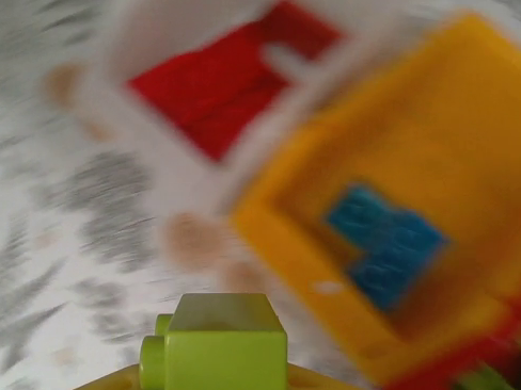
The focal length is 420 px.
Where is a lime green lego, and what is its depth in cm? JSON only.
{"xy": [224, 382], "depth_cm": 6.3}
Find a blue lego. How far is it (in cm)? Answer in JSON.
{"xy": [387, 243], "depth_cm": 24.4}
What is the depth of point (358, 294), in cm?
21.4
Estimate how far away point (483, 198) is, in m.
0.279
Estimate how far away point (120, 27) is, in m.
0.236
